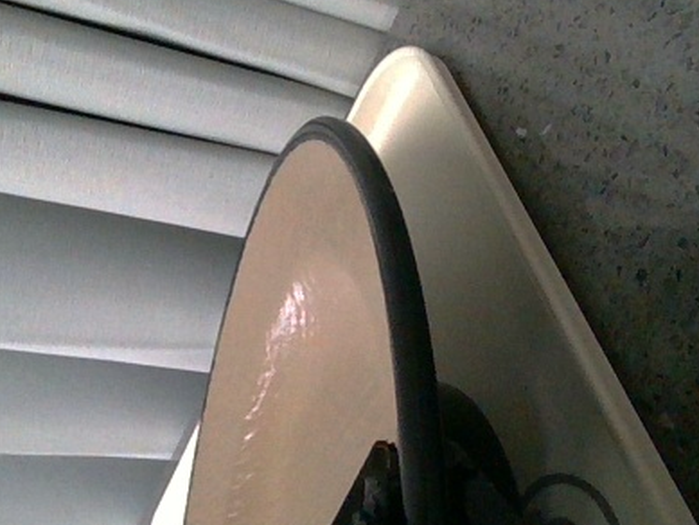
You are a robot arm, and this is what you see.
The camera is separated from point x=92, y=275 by 368 mm.
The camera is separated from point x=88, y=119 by 293 mm.
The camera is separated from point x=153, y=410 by 474 mm.
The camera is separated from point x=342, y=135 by 137 mm.
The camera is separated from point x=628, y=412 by 135 mm.
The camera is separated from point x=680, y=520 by 119 mm.
